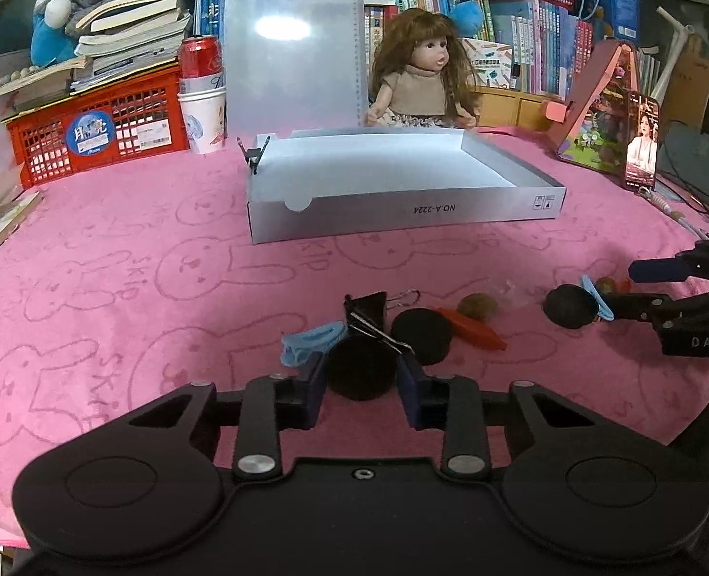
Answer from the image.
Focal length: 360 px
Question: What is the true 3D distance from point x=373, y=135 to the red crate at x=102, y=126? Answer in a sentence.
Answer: Measured point to point, point x=373, y=135 and the red crate at x=102, y=126 are 0.460m apart.

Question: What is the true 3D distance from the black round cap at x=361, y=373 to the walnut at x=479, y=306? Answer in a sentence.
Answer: Measured point to point, the black round cap at x=361, y=373 and the walnut at x=479, y=306 are 0.084m apart.

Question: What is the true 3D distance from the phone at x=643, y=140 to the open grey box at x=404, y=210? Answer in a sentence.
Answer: Measured point to point, the phone at x=643, y=140 and the open grey box at x=404, y=210 are 0.477m apart.

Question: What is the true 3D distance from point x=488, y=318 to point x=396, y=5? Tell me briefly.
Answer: Measured point to point, point x=488, y=318 and point x=396, y=5 are 0.574m apart.

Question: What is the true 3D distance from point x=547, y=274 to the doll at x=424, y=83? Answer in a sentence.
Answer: Measured point to point, point x=547, y=274 and the doll at x=424, y=83 are 0.407m apart.

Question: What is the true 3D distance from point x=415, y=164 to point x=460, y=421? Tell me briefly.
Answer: Measured point to point, point x=415, y=164 and point x=460, y=421 are 0.393m apart.

